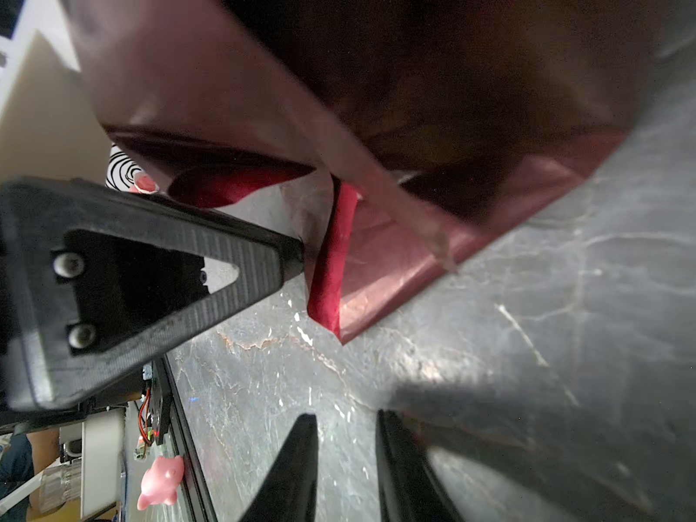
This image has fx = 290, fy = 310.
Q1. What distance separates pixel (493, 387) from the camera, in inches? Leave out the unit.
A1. 2.9

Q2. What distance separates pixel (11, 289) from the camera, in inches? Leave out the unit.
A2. 3.3

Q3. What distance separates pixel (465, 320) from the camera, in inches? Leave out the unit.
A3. 3.1

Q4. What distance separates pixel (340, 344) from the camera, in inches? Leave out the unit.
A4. 4.7

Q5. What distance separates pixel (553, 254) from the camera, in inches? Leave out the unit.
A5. 2.5

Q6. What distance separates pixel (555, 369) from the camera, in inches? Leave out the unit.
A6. 2.5

